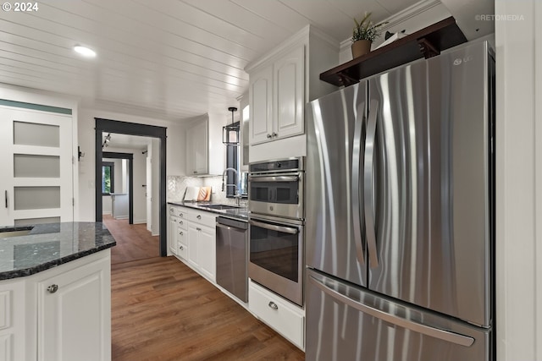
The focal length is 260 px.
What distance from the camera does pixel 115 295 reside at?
279 cm

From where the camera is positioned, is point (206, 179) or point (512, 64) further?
point (206, 179)

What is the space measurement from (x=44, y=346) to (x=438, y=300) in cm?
155

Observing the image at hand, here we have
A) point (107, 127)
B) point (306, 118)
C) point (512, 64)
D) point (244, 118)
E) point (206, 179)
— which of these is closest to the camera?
point (512, 64)

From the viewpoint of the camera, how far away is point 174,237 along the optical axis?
413cm

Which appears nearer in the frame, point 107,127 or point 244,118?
point 244,118

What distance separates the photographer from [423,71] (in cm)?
106

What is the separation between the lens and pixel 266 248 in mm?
2086

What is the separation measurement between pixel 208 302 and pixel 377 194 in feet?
7.22

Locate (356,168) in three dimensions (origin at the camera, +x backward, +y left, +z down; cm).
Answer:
(-125, -41, -6)

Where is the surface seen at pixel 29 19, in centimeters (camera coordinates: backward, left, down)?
(-169, 158, -105)

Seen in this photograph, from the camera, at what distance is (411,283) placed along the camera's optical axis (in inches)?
42.4

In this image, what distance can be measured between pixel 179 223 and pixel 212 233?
1174 millimetres

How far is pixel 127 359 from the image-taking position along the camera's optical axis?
178cm

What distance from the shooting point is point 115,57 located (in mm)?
2236

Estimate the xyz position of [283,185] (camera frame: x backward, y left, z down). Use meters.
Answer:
(-1.91, -0.09, 0.04)

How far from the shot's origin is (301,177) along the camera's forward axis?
1.76 m

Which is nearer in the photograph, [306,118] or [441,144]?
[441,144]

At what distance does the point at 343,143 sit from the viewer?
1.37 meters

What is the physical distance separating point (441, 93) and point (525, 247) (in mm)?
597

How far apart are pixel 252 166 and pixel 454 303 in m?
1.63

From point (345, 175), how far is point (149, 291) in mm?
2688

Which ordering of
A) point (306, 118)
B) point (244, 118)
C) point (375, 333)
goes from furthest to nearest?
point (244, 118), point (306, 118), point (375, 333)
